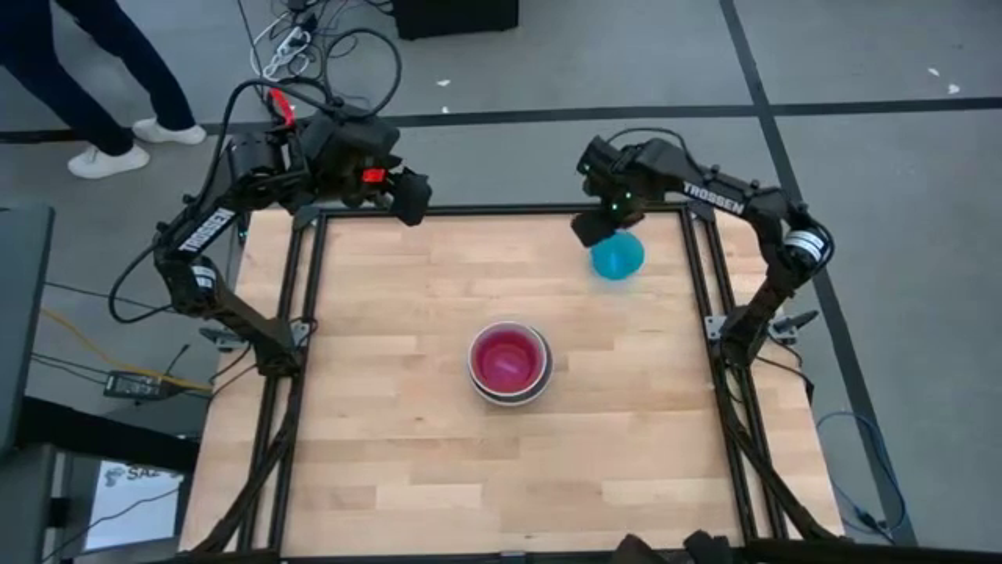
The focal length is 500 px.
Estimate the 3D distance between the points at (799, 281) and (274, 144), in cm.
71.4
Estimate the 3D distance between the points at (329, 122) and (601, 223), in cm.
54.2
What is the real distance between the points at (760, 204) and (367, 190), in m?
0.533
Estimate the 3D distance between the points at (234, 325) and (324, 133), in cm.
41.7
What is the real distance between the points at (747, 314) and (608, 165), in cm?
35.7
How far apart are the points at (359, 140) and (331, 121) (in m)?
0.034
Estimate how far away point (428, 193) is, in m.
0.649
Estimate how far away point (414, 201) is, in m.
0.644
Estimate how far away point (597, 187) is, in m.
0.913
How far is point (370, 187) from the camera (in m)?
0.653
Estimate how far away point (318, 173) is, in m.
0.568
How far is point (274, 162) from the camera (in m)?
0.545
